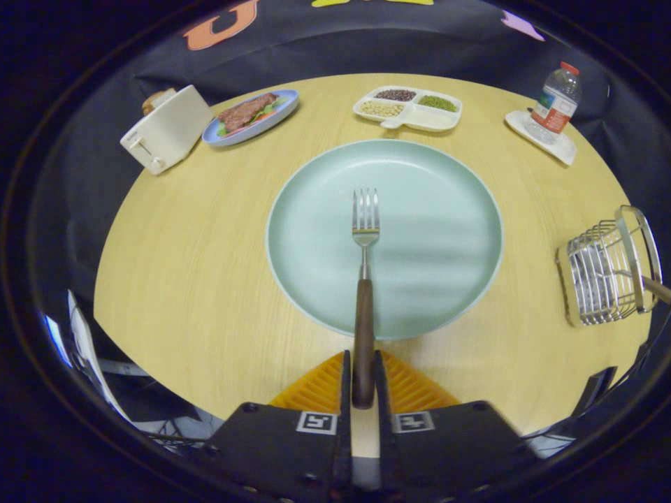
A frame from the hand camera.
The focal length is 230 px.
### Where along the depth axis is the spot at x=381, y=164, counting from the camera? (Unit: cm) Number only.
22.5

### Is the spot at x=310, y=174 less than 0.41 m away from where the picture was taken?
yes

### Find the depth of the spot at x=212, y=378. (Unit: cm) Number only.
16.8

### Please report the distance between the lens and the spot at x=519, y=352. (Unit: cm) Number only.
12.4

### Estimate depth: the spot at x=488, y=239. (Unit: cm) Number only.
15.9

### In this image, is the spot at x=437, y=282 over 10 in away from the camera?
no

